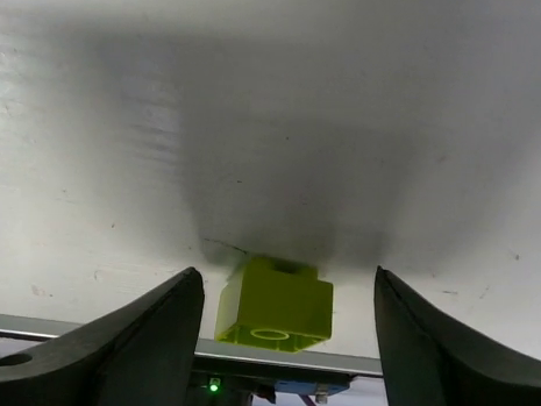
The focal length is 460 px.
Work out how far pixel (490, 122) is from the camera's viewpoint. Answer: 0.082 m
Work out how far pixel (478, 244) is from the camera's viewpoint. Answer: 0.126 m
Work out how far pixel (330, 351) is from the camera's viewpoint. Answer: 0.275 m
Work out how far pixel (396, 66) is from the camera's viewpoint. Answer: 0.073 m
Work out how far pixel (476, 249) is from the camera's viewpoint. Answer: 0.129 m
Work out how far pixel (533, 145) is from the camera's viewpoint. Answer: 0.086 m
